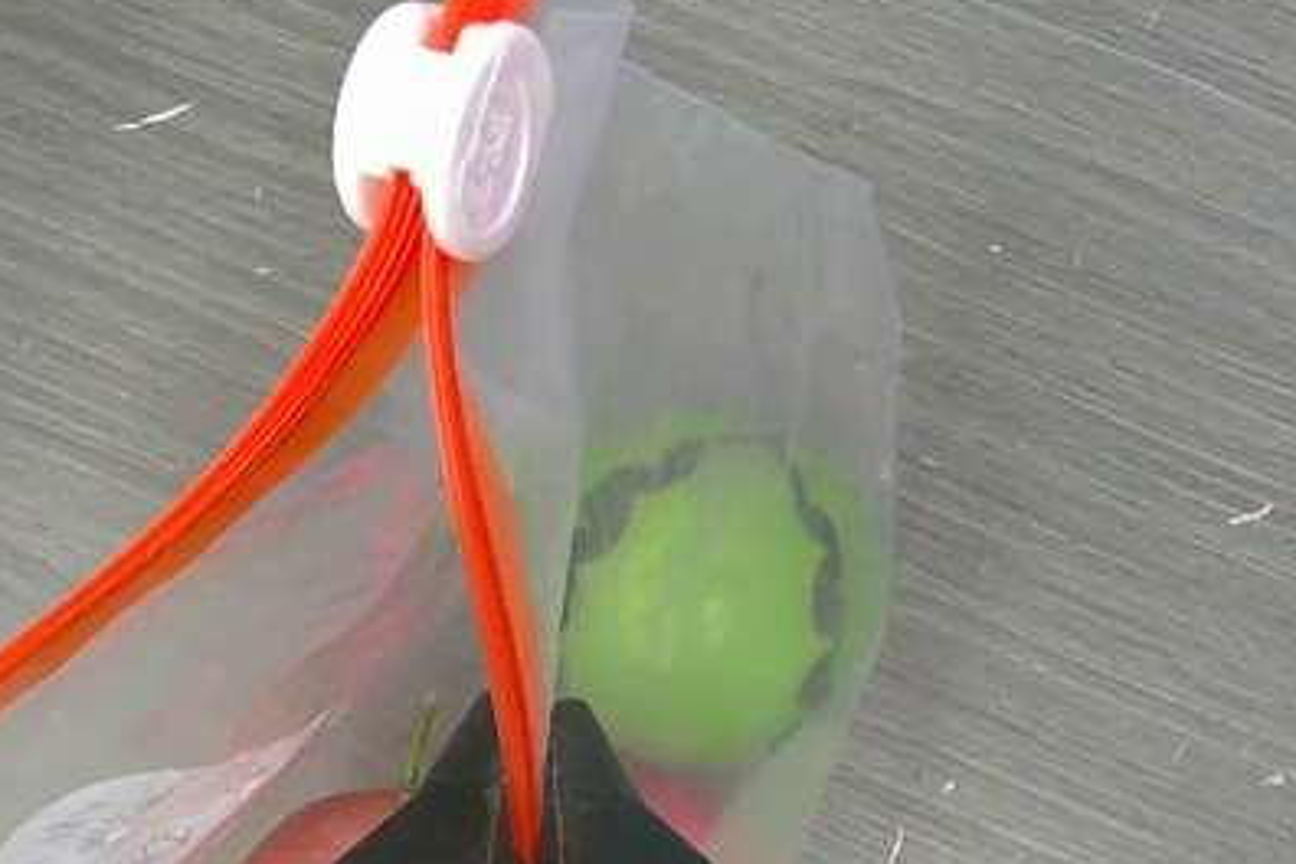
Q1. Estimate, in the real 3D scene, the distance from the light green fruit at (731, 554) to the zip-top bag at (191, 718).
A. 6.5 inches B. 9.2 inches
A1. A.

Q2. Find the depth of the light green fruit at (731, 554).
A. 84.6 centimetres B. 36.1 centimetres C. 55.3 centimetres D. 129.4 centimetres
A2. B.

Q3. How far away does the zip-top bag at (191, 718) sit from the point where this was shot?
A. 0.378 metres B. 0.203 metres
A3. A.

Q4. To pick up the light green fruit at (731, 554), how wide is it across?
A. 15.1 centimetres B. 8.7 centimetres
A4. B.

